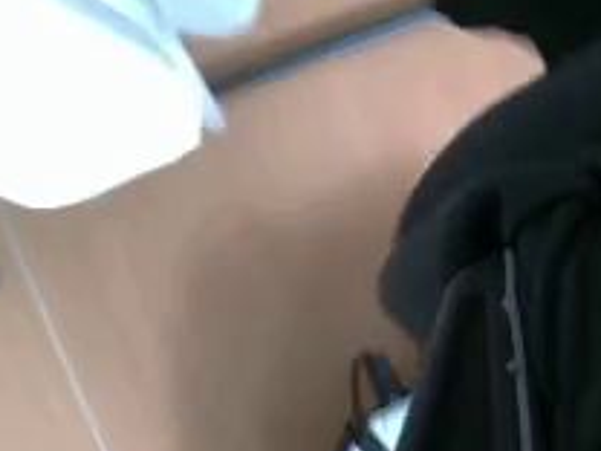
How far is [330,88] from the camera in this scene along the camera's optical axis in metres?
1.17

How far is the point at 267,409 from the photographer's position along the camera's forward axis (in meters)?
1.13

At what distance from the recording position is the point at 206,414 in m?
1.14

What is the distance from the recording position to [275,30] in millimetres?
1161

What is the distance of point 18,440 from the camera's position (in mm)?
1145

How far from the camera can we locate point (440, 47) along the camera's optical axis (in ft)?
3.83

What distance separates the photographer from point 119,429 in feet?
3.74

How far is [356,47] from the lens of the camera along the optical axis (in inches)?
45.61

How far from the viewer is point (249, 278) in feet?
3.77

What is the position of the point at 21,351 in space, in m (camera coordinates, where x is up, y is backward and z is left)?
(-0.147, -1.153, 0.311)
